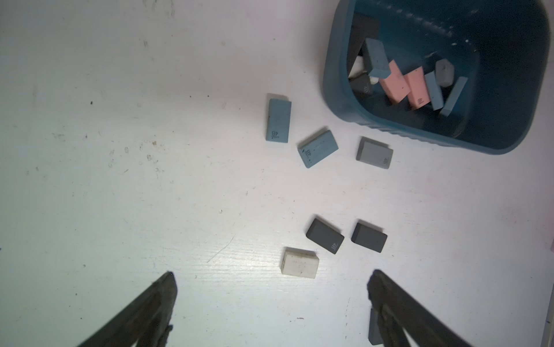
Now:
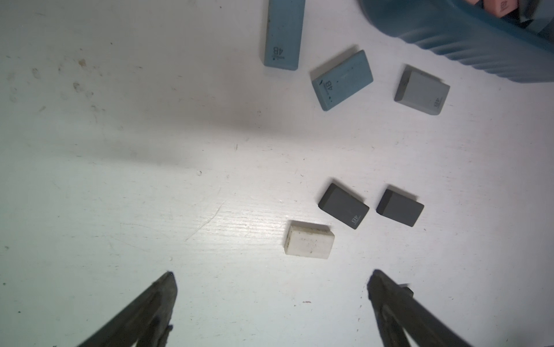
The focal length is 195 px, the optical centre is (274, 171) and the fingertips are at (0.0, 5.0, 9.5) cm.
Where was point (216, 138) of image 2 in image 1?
[233, 187]
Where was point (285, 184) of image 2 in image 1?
[281, 219]
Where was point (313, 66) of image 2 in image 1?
[298, 140]
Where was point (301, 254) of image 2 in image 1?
[294, 274]
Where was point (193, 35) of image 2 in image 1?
[222, 125]
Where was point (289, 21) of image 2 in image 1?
[281, 117]
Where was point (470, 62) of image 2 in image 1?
[403, 136]
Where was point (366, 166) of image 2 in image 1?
[340, 205]
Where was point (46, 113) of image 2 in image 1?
[127, 173]
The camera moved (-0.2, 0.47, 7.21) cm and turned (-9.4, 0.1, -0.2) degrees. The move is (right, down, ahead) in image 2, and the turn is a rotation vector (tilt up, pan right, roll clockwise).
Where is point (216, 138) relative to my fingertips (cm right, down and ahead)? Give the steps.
Same point in image 1: (233, 187)
Lens distortion: small
Without the rotation = (233, 187) rotated by (9.4, -0.1, 0.2) degrees = (233, 155)
Disparity in x = 233 − 216 = 17 px
Pixels from centre = 233 − 274 = -41 px
Depth = (focal length × move right − pixels from centre × move ahead) / disparity = (195 × (-0.2) − (-41) × 7.21) / 17 = (-39 − (-295.61)) / 17 = 256.61 / 17 = 15.1 cm
Right of the camera ≈ -4.4 cm
Down from the camera ≈ -2.3 cm
From the fingertips = (right, down, depth) − fingertips = (-4.4, -2.3, 15.1) − (0.0, 5.0, 9.5) = (-4.4, -7.3, 5.6) cm
Is that point where the fingertips would close? no
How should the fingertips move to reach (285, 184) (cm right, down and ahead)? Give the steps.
Same point in image 1: (281, 219)
Lens distortion: small
Without the rotation = (281, 219) rotated by (9.4, -0.1, 0.2) degrees = (280, 186)
Disparity in x = 280 − 285 = -5 px, too small to triangulate
Depth by eye ≈ 17.3 cm
Right of the camera = (x − centre x) × depth / focal length = (285 − 274) × 17.3 / 195 = 1.0 cm
Down from the camera = (y − centre y) × depth / focal length = (184 − 171) × 17.3 / 195 = 1.2 cm
From the fingertips = (right, down, depth) − fingertips = (1.0, 1.2, 17.3) − (0.0, 5.0, 9.5) = (1.0, -3.8, 7.8) cm
Is that point where the fingertips would close? no
